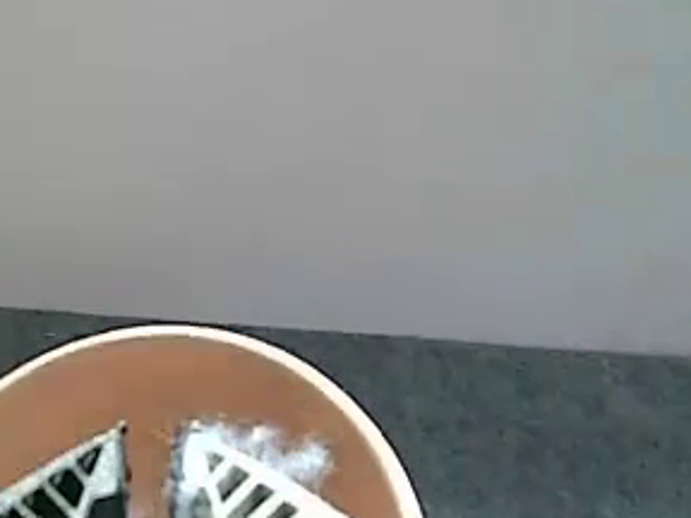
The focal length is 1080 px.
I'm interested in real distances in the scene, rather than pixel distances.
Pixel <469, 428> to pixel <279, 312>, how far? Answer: 97 millimetres
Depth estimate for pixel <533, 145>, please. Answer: 421 millimetres
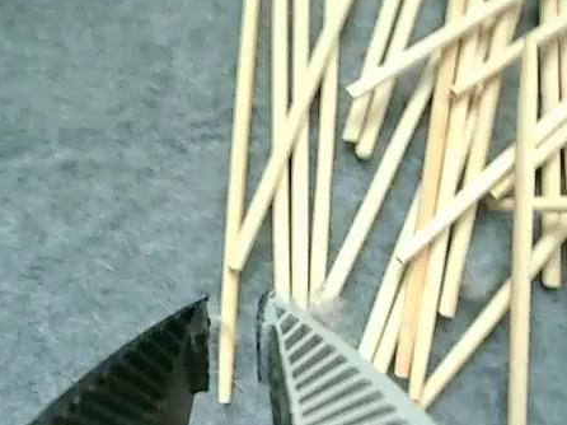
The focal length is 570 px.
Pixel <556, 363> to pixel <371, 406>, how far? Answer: 135 millimetres
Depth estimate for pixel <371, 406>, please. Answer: 97 millimetres
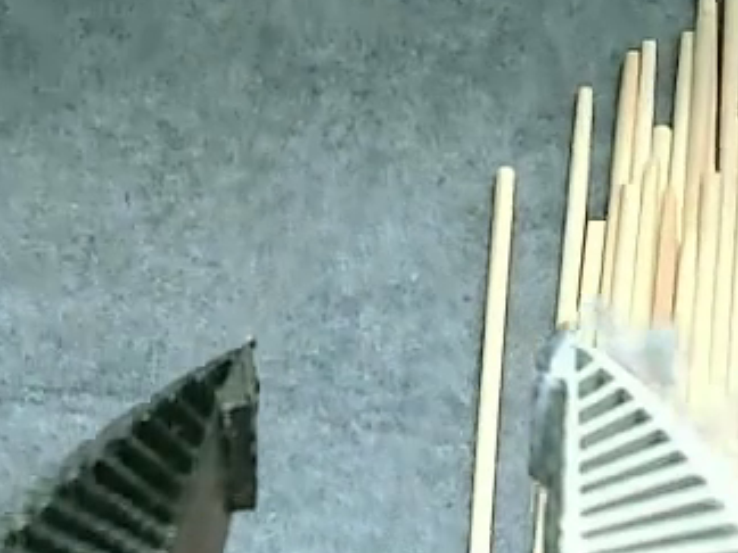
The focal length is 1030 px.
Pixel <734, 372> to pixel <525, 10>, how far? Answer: 124 millimetres
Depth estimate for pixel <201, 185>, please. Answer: 317 millimetres
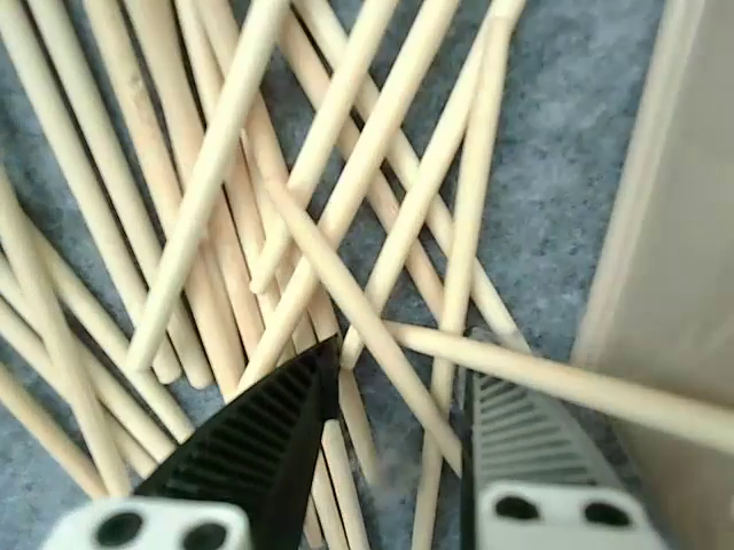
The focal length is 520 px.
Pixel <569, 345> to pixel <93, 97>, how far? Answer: 138 millimetres
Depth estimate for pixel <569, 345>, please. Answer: 147 millimetres
